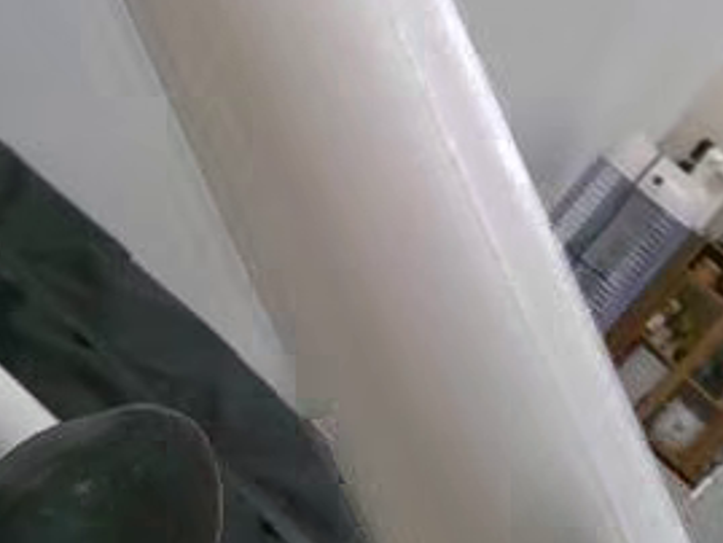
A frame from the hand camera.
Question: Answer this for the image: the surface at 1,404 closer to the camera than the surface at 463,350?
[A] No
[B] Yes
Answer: A

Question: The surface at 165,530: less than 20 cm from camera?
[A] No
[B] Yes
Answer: B

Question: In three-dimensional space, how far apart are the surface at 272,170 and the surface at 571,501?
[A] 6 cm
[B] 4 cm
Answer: B

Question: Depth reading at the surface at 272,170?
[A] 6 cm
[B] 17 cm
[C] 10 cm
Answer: C

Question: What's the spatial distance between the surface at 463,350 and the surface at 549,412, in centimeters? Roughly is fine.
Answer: 1 cm

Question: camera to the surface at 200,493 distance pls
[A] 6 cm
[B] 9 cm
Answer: B

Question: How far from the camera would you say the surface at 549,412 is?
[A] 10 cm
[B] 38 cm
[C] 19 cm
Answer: A

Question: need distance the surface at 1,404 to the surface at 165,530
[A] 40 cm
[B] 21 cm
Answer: A

